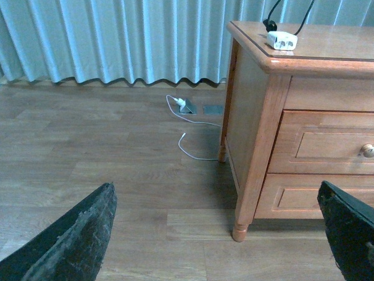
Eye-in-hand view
* **farther one between the surface at x=15, y=120 and the surface at x=111, y=163:** the surface at x=15, y=120
* **closer to viewer the surface at x=161, y=242 vs the surface at x=347, y=251:** the surface at x=347, y=251
* **farther item, the surface at x=195, y=240 vs the surface at x=39, y=46:** the surface at x=39, y=46
* **camera-to-surface at x=83, y=33 distance:** 1446 mm
* **distance between the surface at x=111, y=163 and the surface at x=161, y=242:** 407 mm
* **3D dist the surface at x=347, y=251 to the surface at x=39, y=46:** 1774 mm
* **the surface at x=195, y=240 to the surface at x=83, y=33 straight line:** 1340 mm
